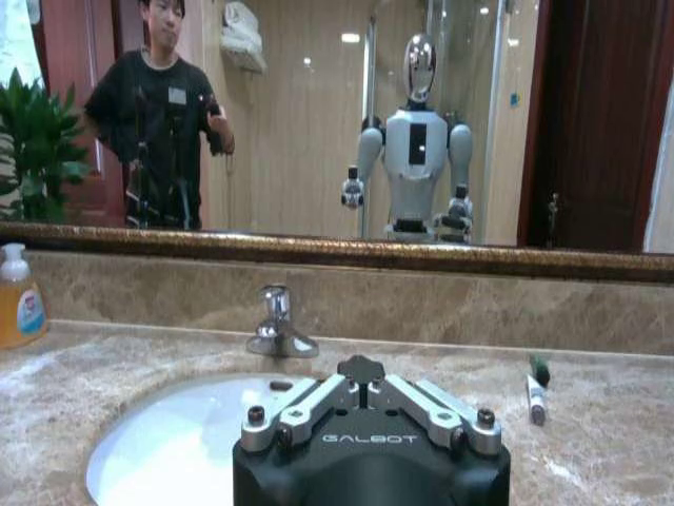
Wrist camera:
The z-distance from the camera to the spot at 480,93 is 2.55 m.
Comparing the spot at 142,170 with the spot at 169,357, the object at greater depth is the spot at 142,170.
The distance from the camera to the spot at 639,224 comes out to 1.27 m.
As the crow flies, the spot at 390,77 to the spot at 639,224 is 1.96 m.
